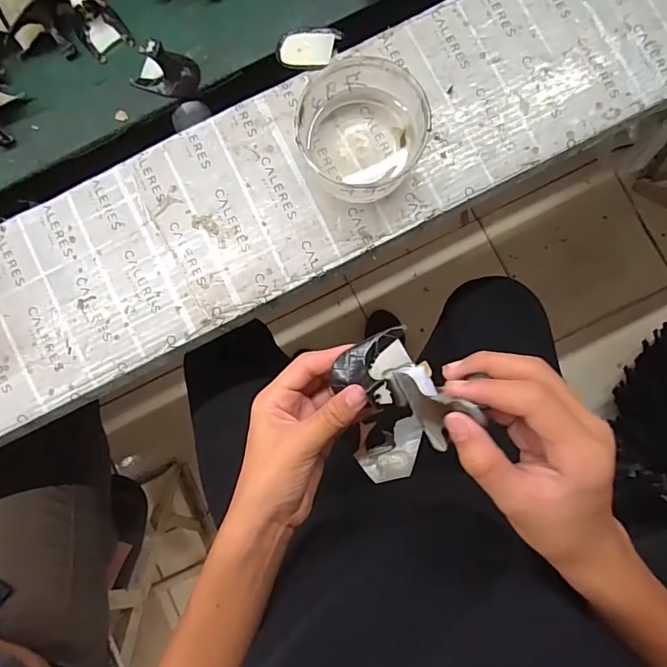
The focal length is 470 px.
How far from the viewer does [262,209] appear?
18.68 inches

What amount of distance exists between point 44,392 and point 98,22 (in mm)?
399

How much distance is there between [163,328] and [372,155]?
0.27 m

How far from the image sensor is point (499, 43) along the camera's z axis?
1.581ft

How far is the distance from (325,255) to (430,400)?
9.09 inches

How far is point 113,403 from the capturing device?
1247 mm

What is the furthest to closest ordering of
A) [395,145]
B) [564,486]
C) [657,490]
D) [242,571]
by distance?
[657,490]
[395,145]
[242,571]
[564,486]

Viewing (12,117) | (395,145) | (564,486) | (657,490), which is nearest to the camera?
(564,486)

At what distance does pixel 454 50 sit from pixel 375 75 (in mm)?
105

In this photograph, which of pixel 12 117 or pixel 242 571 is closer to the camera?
pixel 242 571

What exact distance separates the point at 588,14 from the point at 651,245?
3.437 ft

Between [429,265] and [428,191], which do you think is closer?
[428,191]

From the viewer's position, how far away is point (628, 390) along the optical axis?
120.2 centimetres

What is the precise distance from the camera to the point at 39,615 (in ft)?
1.80

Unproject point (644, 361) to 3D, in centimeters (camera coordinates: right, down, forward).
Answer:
(78.4, 7.1, 118.8)

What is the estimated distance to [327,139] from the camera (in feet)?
1.54

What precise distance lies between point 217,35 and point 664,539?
4.340ft

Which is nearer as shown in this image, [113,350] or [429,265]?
[113,350]

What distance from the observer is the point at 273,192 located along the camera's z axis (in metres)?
0.48

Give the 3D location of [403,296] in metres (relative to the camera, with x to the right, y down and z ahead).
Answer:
(0.197, -0.105, 1.334)

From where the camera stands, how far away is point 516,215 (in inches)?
52.46

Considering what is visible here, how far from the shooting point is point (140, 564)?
0.97 m

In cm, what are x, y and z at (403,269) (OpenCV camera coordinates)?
(20.0, -18.1, 133.7)
